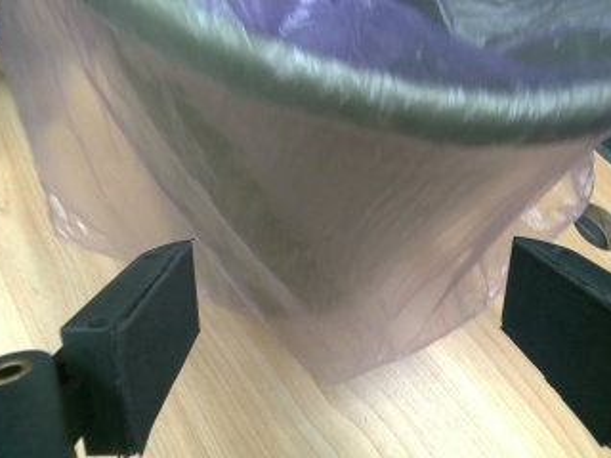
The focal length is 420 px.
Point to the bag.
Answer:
[369, 258]

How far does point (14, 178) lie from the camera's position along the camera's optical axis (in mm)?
273

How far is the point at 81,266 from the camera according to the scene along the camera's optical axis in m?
0.252

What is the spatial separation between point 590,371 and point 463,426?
0.678 ft

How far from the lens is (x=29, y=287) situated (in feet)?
0.784

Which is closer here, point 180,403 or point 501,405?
point 180,403

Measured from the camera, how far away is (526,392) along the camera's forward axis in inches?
10.45

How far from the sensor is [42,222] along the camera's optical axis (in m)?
0.260

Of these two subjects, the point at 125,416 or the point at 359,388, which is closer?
the point at 125,416

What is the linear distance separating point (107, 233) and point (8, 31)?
152 millimetres

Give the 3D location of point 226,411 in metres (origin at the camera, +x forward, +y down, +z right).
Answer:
(0.227, 0.100, -0.043)

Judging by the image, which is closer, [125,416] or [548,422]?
[125,416]

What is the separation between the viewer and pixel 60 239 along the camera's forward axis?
25.7 cm

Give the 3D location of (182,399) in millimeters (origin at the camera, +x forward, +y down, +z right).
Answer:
(226, 93, -66)

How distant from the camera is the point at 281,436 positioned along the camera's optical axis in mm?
225

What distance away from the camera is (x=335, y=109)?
8.5 cm

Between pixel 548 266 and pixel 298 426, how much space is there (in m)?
0.188
